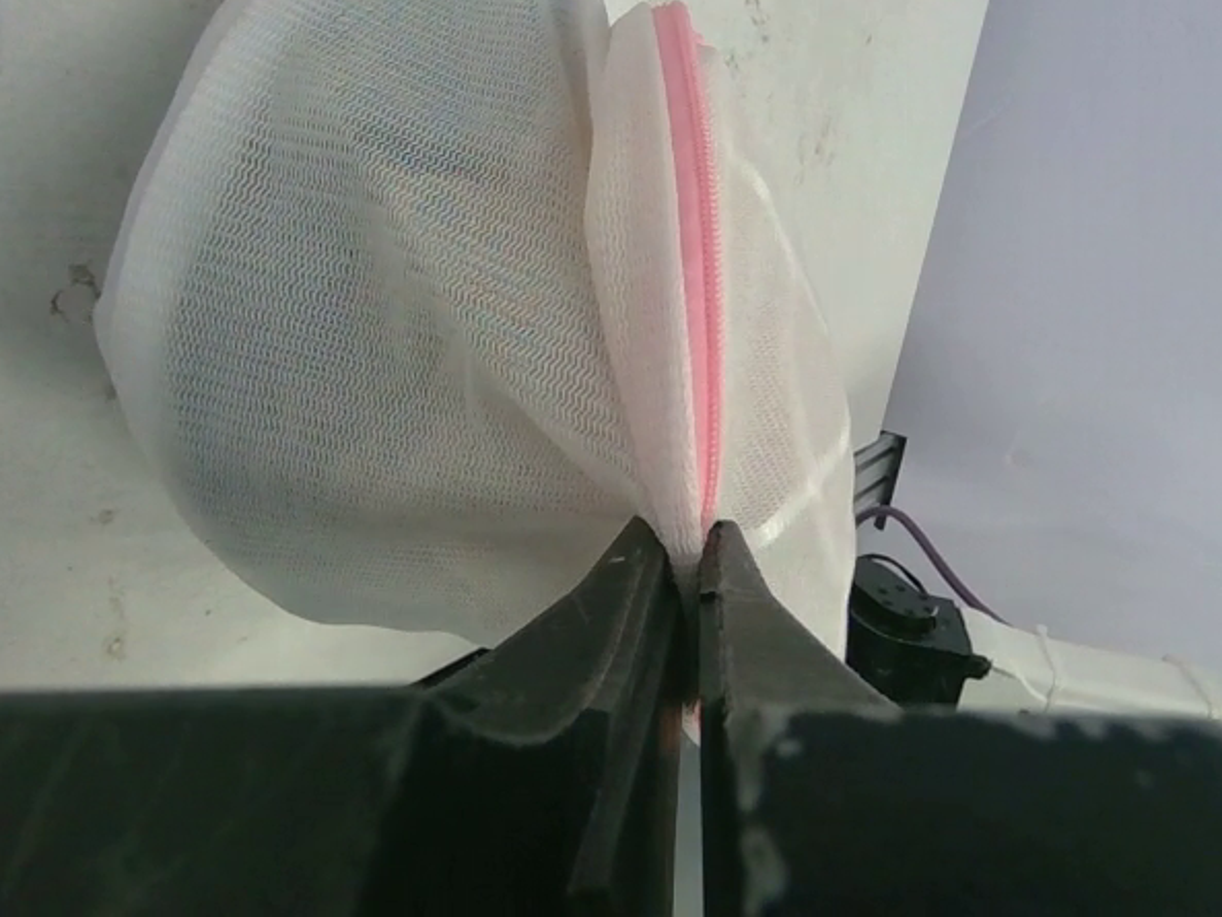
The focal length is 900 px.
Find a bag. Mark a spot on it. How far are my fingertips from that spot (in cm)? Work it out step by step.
Where the fingertips would meet: pixel (689, 535), depth ~ 14.9 cm
Bag: pixel (460, 320), depth ~ 14.5 cm
Ahead = object depth - fingertip depth = 14.5 - 14.9 = -0.4 cm
Right of the fingertips ~ -3.7 cm
Down from the fingertips ~ -3.5 cm
Total distance = sqrt(ahead**2 + right**2 + down**2) = sqrt((-0.4)**2 + (-3.7)**2 + (-3.5)**2) = 5.1 cm
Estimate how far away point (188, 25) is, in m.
0.190
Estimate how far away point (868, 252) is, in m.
0.605
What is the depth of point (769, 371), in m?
0.158
